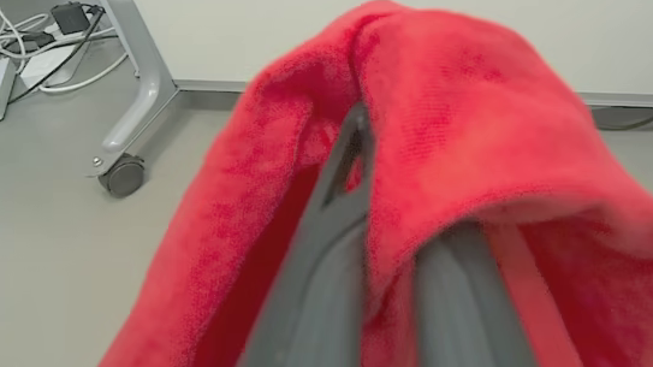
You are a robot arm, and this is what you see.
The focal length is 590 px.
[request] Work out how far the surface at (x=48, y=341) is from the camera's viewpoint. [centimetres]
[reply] 77.4 centimetres, roughly.
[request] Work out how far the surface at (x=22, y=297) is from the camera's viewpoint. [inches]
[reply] The depth is 33.0 inches.
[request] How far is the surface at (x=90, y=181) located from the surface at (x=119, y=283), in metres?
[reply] It's about 0.238 metres.
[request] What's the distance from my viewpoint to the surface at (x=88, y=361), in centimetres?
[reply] The surface at (x=88, y=361) sits about 73.8 centimetres away.
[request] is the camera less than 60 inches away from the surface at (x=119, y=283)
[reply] Yes
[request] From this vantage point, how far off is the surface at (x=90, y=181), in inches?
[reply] Depth: 38.5 inches.
